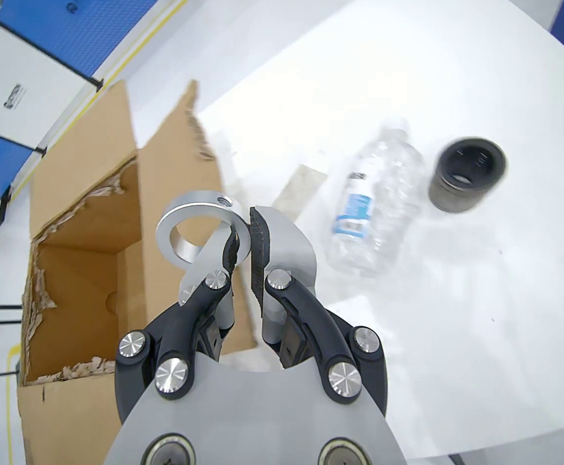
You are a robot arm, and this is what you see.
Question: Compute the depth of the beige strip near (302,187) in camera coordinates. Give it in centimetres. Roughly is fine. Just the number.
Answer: 34

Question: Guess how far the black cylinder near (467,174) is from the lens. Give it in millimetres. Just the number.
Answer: 223

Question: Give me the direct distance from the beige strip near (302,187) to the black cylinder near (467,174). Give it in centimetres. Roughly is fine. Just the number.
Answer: 19

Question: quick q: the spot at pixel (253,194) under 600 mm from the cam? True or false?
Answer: True

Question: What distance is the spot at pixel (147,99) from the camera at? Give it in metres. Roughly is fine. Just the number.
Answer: 1.91

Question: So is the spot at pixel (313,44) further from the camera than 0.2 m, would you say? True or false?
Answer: True

